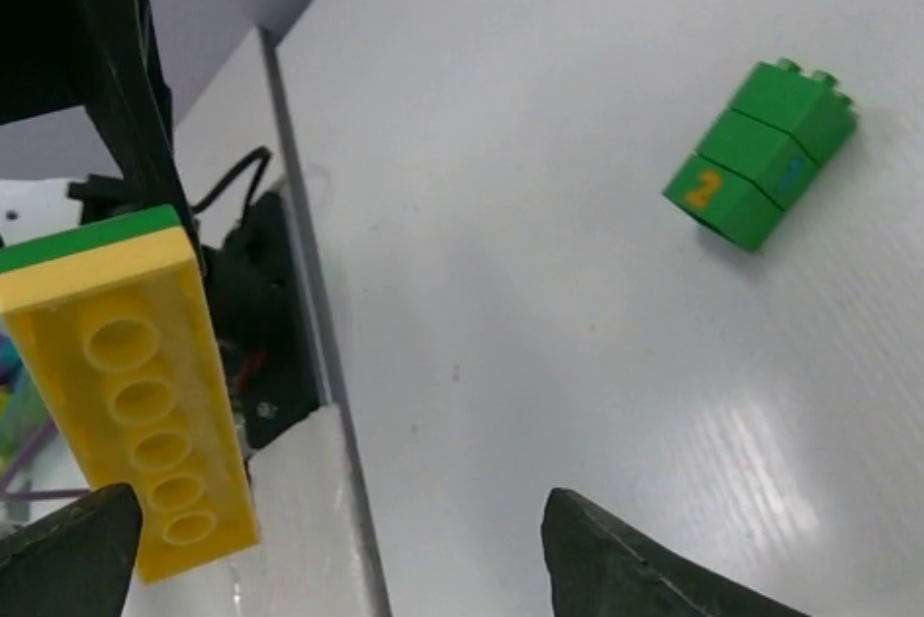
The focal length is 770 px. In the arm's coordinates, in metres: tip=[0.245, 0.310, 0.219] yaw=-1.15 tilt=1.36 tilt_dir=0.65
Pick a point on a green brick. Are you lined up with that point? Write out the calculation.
Green brick: pixel (705, 189)
Spot straight below the gripper: (759, 601)
Gap right in the image ≈ 0.021 m (measured in the arm's xy plane; from this camera angle, the point appears left of the landing spot)
Gap up in the image ≈ 0.148 m
Image right, in the arm's axes = (cos(yaw), sin(yaw)) = (cos(-1.15), sin(-1.15)) = (0.408, -0.913)
Image up, in the arm's axes = (-sin(yaw), cos(yaw)) = (0.913, 0.408)
Move = gap right · image right + gap up · image up = 0.021 · (0.408, -0.913) + 0.148 · (0.913, 0.408) = (0.144, 0.041) m
New position = tip + move = (0.245, 0.310) + (0.144, 0.041) = (0.389, 0.351) m
Distance to move = √(0.144² + 0.041²) = 0.150 m
Lined up (within 0.02 m)? 0.150 ≥ 0.02, so no
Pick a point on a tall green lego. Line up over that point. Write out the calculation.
Tall green lego: pixel (787, 120)
Spot straight below the gripper: (759, 601)
Gap right in the image ≈ 0.055 m
Gap up in the image ≈ 0.157 m
Image right, in the arm's axes = (cos(yaw), sin(yaw)) = (cos(-1.15), sin(-1.15)) = (0.408, -0.913)
Image up, in the arm's axes = (-sin(yaw), cos(yaw)) = (0.913, 0.408)
Move = gap right · image right + gap up · image up = 0.055 · (0.408, -0.913) + 0.157 · (0.913, 0.408) = (0.166, 0.014) m
New position = tip + move = (0.245, 0.310) + (0.166, 0.014) = (0.411, 0.324) m
Distance to move = √(0.166² + 0.014²) = 0.167 m
Lined up before moving (within 0.02 m)? 0.167 ≥ 0.02, so no
